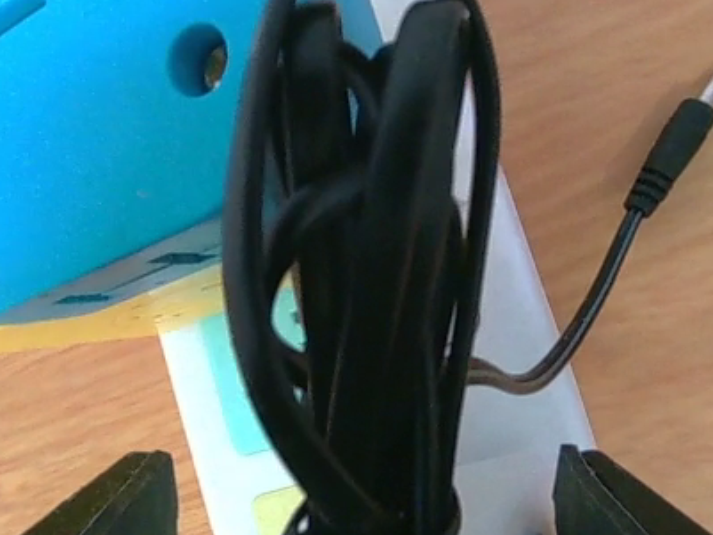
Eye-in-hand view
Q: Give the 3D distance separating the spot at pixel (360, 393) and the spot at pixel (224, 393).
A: Roughly 10.5 centimetres
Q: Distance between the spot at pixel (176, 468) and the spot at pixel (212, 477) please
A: Roughly 1.5 centimetres
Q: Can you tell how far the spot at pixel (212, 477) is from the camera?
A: Roughly 17.1 centimetres
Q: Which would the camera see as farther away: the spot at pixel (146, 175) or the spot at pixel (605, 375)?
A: The spot at pixel (605, 375)
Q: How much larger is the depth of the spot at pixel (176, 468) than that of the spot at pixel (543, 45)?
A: Roughly 2.4 centimetres
